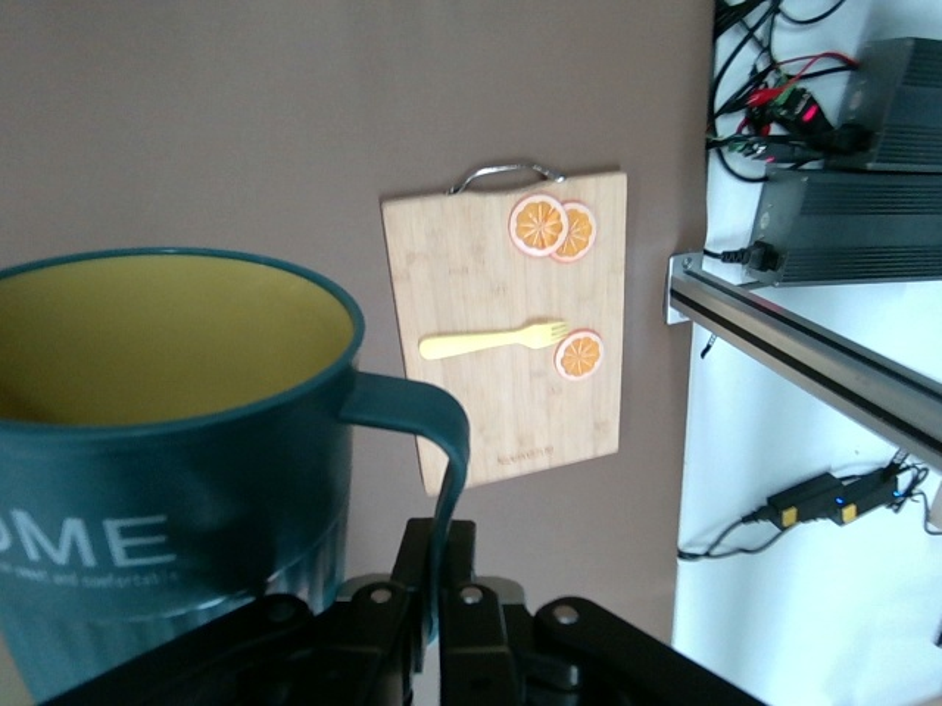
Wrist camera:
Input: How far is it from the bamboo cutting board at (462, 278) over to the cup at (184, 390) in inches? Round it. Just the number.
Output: 16
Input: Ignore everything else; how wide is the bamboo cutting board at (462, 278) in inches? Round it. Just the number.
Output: 9
